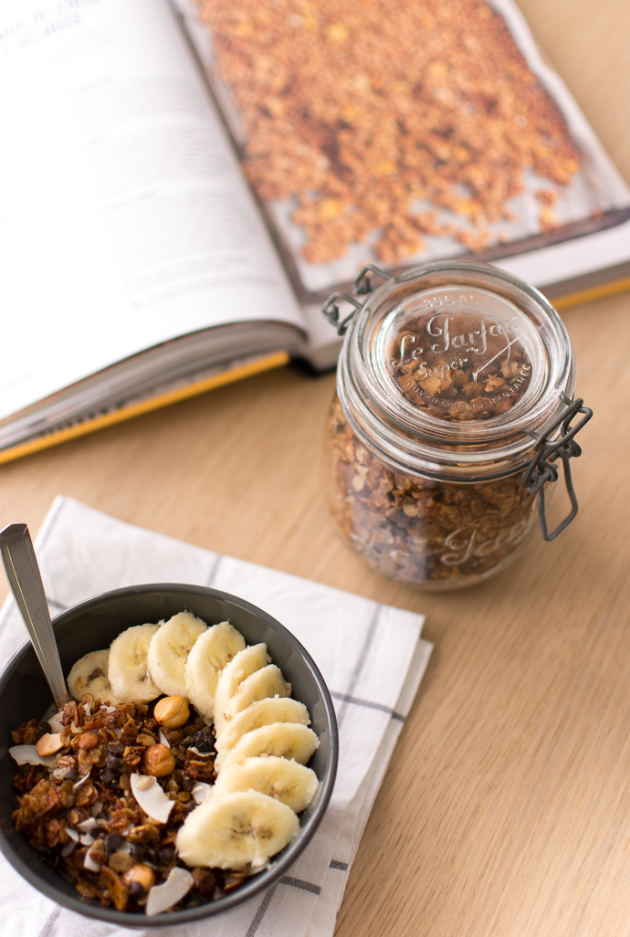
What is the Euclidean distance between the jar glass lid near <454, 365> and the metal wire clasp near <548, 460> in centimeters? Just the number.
5.6

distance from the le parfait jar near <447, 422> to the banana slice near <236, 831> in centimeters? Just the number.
18.2

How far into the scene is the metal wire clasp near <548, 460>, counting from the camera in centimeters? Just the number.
38.7

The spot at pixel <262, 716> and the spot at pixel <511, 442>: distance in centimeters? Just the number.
15.3

